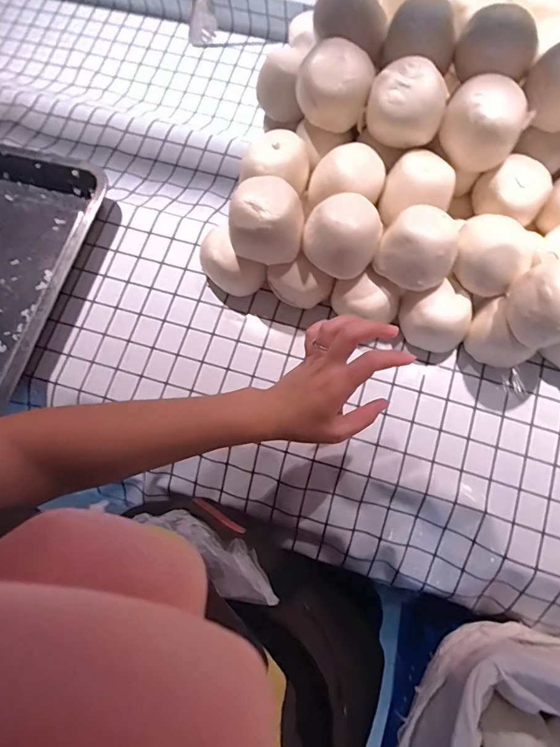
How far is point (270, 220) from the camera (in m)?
0.47
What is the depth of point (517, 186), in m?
0.51
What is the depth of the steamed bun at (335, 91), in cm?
51.7
